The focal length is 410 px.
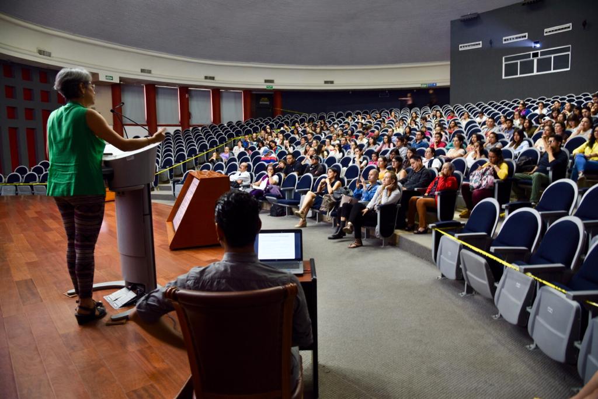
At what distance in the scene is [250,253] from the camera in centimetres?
107

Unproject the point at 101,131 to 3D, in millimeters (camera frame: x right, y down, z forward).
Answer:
(-906, -312, 1897)

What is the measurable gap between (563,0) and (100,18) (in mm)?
11577

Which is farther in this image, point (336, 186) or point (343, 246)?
point (336, 186)

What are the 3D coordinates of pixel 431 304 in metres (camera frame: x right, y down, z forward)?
(0.91, 0.72, 2.84)

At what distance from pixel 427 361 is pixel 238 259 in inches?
57.4

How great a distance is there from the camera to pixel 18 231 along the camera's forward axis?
4410 millimetres

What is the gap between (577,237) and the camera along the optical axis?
2.26 meters

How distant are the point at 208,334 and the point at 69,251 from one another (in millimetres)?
1426

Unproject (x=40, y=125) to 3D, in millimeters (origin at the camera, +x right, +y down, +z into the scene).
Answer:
(-6958, -1981, 11109)

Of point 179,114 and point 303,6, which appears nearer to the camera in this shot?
point 303,6

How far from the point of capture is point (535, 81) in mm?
11273

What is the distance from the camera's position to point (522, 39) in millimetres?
11203

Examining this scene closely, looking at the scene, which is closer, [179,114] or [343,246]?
[343,246]

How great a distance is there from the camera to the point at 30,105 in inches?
423

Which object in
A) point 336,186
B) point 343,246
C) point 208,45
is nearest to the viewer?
point 343,246

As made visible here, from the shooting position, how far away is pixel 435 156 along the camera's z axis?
6.13m

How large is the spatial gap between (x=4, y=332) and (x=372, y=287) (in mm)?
2325

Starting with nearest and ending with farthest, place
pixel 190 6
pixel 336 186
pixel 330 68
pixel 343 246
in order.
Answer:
pixel 343 246 → pixel 336 186 → pixel 190 6 → pixel 330 68

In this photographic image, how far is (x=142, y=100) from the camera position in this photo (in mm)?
14539

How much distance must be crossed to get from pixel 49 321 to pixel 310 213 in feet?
15.1

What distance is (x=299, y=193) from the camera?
6.26m

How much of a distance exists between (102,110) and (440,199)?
475 inches
